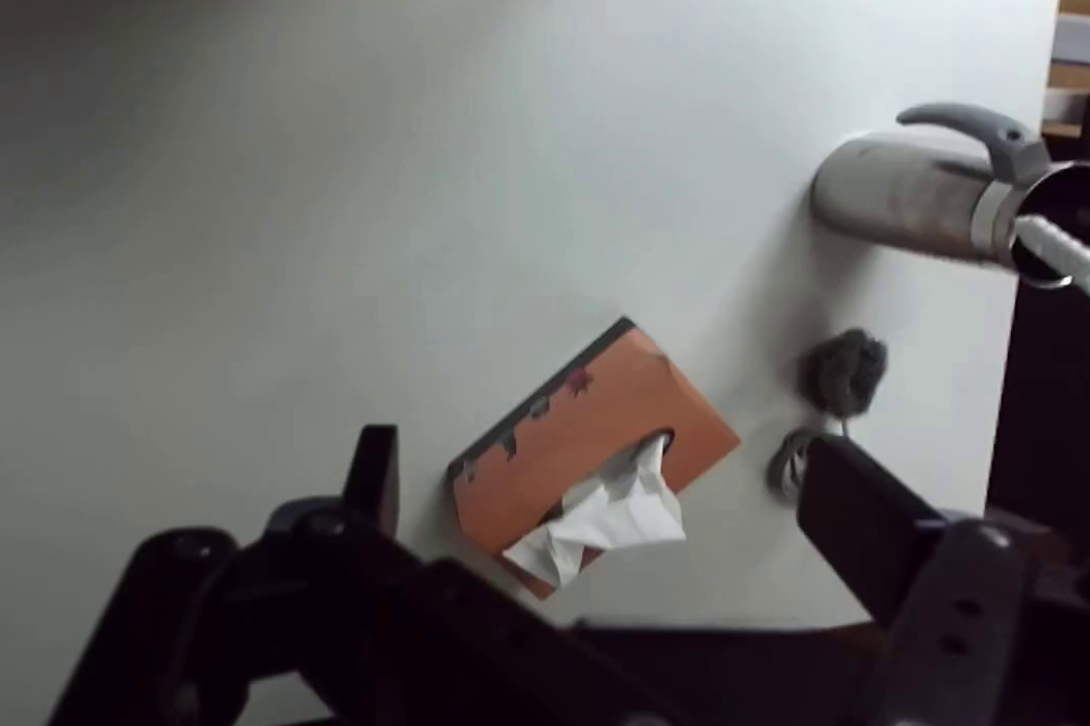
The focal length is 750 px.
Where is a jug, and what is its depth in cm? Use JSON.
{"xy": [911, 195], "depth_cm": 53.2}
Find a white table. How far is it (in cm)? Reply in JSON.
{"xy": [212, 310], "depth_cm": 69.3}
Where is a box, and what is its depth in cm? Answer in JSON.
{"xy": [572, 444], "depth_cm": 64.2}
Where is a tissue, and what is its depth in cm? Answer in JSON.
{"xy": [623, 519], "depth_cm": 60.6}
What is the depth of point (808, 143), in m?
0.704
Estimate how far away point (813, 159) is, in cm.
71.0
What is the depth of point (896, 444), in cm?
84.3
